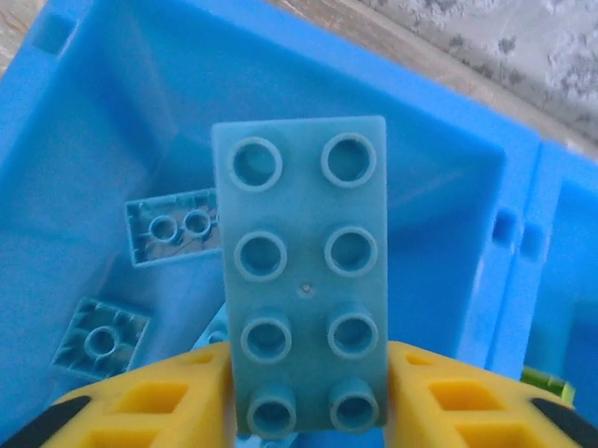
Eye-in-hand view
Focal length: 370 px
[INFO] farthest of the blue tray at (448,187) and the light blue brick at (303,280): blue tray
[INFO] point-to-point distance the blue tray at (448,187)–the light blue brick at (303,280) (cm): 9.4
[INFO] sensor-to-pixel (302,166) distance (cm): 6.9
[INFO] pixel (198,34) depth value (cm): 11.2
